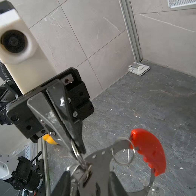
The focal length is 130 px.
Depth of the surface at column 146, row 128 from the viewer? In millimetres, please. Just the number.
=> 473
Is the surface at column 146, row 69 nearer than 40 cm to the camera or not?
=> nope
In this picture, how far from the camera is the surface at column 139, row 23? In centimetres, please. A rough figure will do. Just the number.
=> 68
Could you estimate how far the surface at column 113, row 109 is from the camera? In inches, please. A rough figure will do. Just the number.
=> 24
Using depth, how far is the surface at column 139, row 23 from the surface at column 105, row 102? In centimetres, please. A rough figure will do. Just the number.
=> 42
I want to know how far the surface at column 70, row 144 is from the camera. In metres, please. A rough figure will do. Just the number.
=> 0.11
